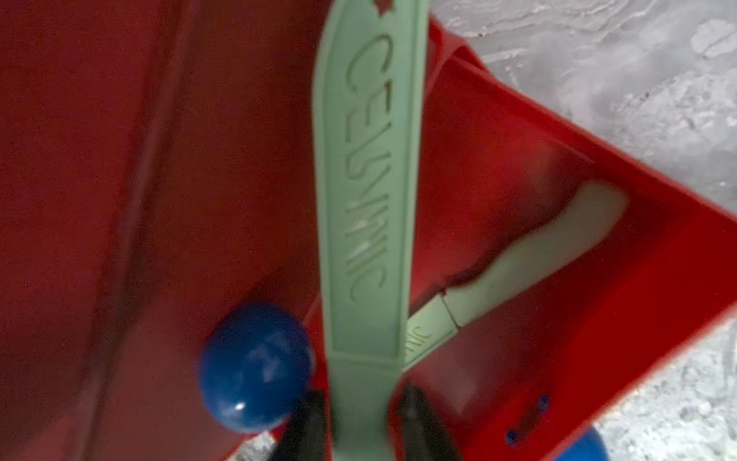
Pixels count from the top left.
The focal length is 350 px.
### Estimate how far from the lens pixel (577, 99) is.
Around 5.8 inches.

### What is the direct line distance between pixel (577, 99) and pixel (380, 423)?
Around 5.6 inches.

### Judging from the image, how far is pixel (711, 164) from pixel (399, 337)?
Around 5.2 inches.

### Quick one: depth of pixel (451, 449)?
Around 2.9 inches.

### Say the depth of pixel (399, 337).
Around 3.8 inches.

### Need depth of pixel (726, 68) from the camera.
Around 4.8 inches.

